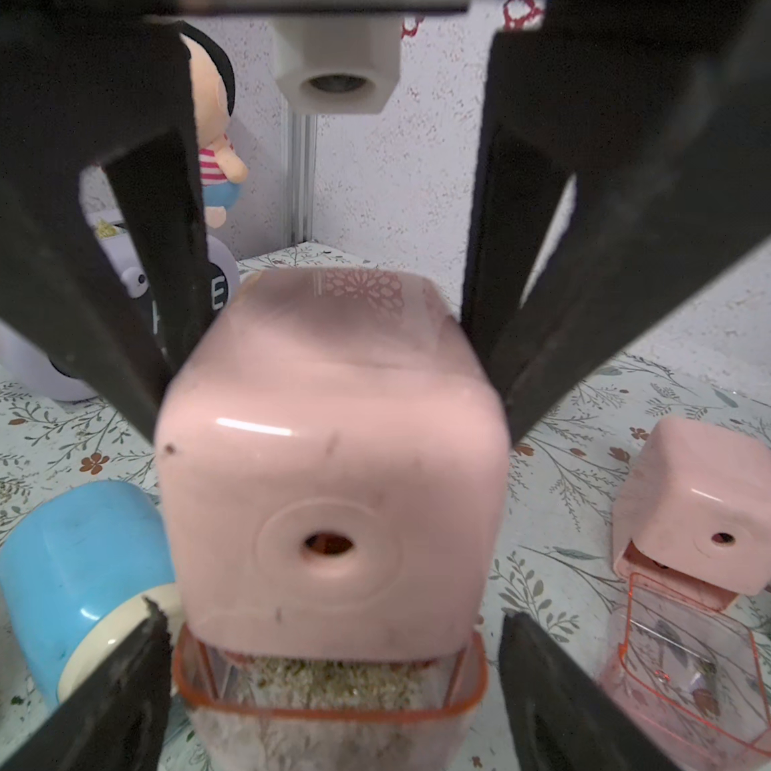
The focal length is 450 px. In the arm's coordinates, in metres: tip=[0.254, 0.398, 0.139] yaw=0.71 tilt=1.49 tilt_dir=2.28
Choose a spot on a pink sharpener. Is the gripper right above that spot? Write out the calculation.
Pink sharpener: at (332, 511)
Spot straight below the gripper: (340, 647)
Offset right in the picture ≈ -0.003 m
Offset up in the picture ≈ -0.011 m (as if seen from straight overhead; perspective puts the point's pixel above the landing spot)
Picture right, in the arm's axes = (cos(yaw), sin(yaw)) = (cos(0.71), sin(0.71)) = (0.758, 0.652)
Picture up, in the arm's axes = (-sin(yaw), cos(yaw)) = (-0.652, 0.758)
Move = offset right * picture right + offset up * picture up = -0.003 * (0.758, 0.652) + (-0.011) * (-0.652, 0.758) = (0.005, -0.010) m
New position = tip + move = (0.254, 0.398) + (0.005, -0.010) = (0.259, 0.388) m
Length of the move = sqrt(0.005^2 + (-0.010)^2) = 0.011 m
Lined up (within 0.02 m)? 0.011 < 0.02, so yes
